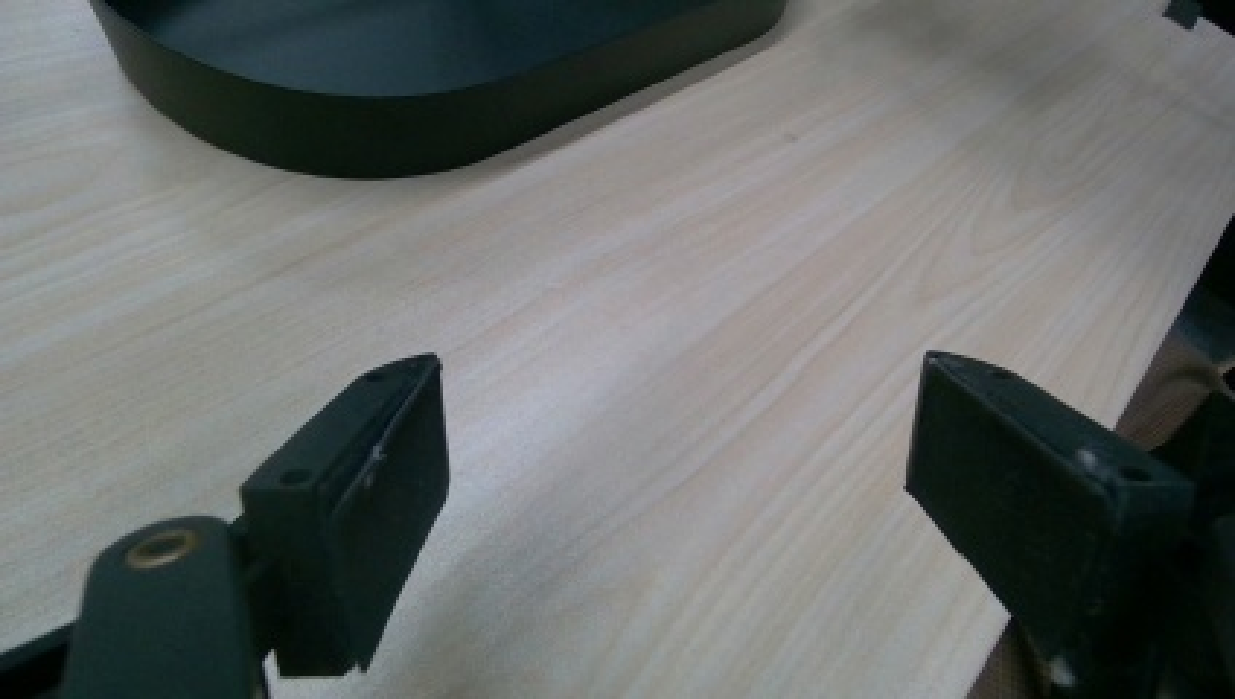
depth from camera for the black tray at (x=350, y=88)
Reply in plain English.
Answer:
205 mm from the camera.
